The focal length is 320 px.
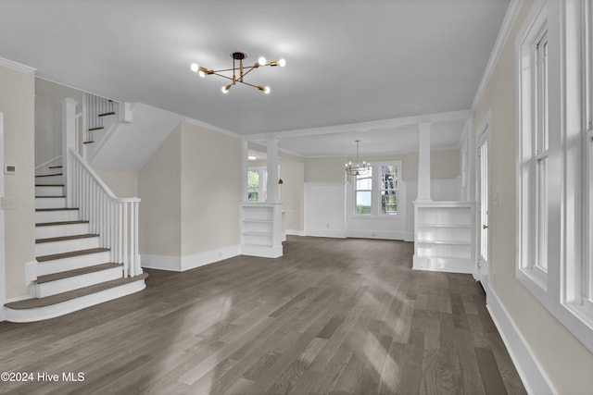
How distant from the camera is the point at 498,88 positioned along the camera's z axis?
10.4 feet

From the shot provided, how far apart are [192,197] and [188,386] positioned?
161 inches

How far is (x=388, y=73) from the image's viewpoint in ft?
12.3

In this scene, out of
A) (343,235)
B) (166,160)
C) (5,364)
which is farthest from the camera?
(343,235)

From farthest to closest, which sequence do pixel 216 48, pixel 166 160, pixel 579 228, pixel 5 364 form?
1. pixel 166 160
2. pixel 216 48
3. pixel 5 364
4. pixel 579 228

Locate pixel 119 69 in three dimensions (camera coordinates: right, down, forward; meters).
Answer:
(-2.03, -1.47, 3.64)

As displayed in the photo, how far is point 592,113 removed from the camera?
1.44m

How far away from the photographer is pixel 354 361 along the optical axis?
2438 millimetres

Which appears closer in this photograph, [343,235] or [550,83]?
[550,83]

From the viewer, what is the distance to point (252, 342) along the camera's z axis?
276 centimetres

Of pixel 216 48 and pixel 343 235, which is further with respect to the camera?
pixel 343 235

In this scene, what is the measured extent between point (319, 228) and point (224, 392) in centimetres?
878

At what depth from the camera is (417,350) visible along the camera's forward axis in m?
2.62

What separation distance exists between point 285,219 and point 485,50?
27.9 feet

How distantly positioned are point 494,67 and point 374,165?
6.84 meters

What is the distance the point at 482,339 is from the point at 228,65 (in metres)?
3.73

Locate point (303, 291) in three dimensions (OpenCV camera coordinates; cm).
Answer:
(9, 129, 432)

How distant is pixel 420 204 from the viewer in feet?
18.2

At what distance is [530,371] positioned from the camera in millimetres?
2059

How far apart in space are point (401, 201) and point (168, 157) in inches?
273

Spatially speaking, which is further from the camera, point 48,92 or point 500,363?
point 48,92

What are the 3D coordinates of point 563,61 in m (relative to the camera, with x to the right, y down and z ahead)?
(1.29, -0.66, 1.53)

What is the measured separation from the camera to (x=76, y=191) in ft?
15.9
